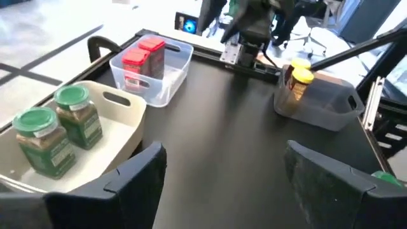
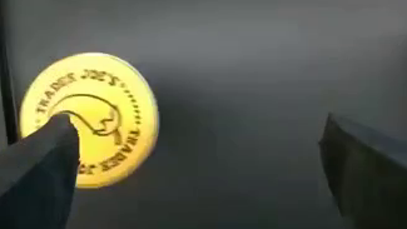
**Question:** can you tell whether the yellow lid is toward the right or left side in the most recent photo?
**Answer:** left

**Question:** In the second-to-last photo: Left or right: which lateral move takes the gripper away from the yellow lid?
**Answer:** left

